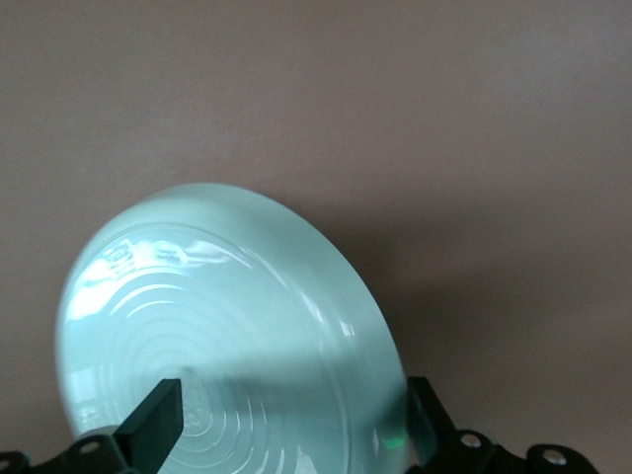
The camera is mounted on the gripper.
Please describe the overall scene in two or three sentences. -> A pale blue-green, shiny disc resembling a plate or flying disc, marked with concentric rings, is positioned between two black gripper fingers at the bottom of the view. Behind it is a plain brownish surface, on which a soft shadow falls to the right of the disc. Bright reflections are visible on the left part of the disc.
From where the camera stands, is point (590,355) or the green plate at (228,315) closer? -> The green plate at (228,315) is nearer.
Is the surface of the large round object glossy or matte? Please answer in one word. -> Glossy
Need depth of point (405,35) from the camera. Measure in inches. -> Roughly 8.3 inches from the viewpoint.
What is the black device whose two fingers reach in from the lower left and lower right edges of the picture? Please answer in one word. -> Gripper
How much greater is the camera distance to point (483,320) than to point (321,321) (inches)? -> Estimated 4.4 inches.
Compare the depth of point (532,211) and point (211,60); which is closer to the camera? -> point (211,60)
